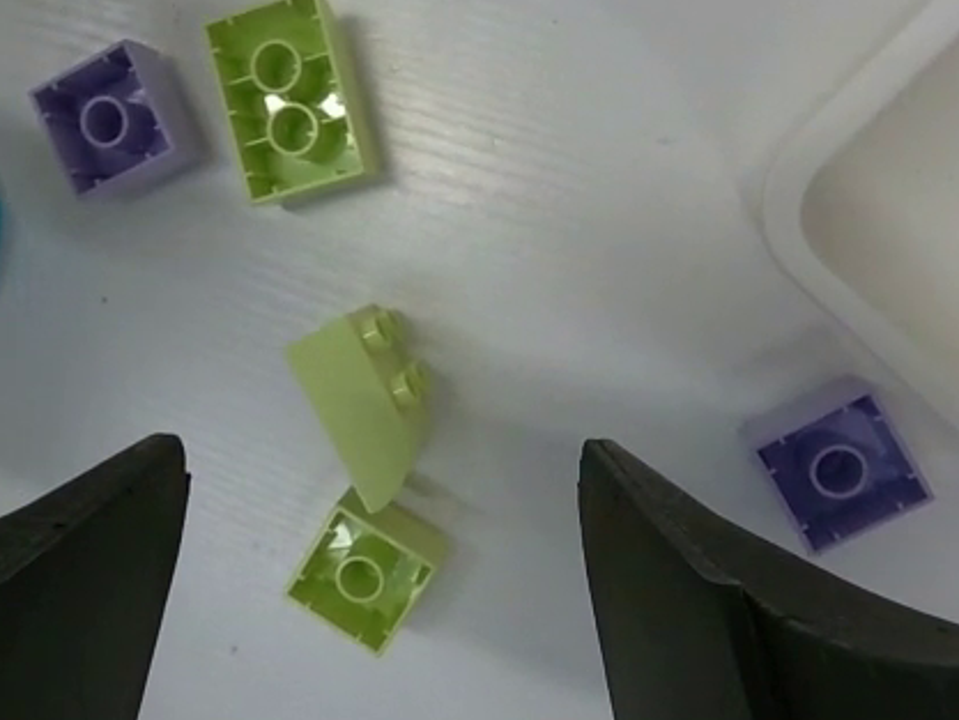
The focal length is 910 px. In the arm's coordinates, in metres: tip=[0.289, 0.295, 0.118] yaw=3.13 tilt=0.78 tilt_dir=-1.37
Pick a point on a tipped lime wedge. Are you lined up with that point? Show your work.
Tipped lime wedge: at (366, 401)
Going straight down, the gripper lands at: (469, 370)
Error right in the picture ≈ -0.021 m
Error up in the picture ≈ -0.003 m
Picture right, in the arm's axes = (cos(yaw), sin(yaw)) = (cos(3.13), sin(3.13)) = (-1.000, 0.012)
Picture up, in the arm's axes = (-sin(yaw), cos(yaw)) = (-0.012, -1.000)
Move = error right · picture right + error up · picture up = -0.021 · (-1.000, 0.012) + (-0.003) · (-0.012, -1.000) = (0.021, 0.003) m
Goal = tip + move = (0.289, 0.295) + (0.021, 0.003) = (0.310, 0.298) m
Length of the move = √(0.021² + 0.003²) = 0.021 m
Lined up (within 0.02 m)? 0.021 ≥ 0.02, so no
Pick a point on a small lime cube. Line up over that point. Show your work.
Small lime cube: at (371, 578)
Going straight down, the gripper lands at: (469, 370)
Error right in the picture ≈ -0.024 m
Error up in the picture ≈ -0.055 m
Picture right, in the arm's axes = (cos(yaw), sin(yaw)) = (cos(3.13), sin(3.13)) = (-1.000, 0.012)
Picture up, in the arm's axes = (-sin(yaw), cos(yaw)) = (-0.012, -1.000)
Move = error right · picture right + error up · picture up = -0.024 · (-1.000, 0.012) + (-0.055) · (-0.012, -1.000) = (0.025, 0.055) m
Goal = tip + move = (0.289, 0.295) + (0.025, 0.055) = (0.314, 0.350) m
Length of the move = √(0.025² + 0.055²) = 0.060 m
Already lined up (within 0.02 m)? 0.060 ≥ 0.02, so no
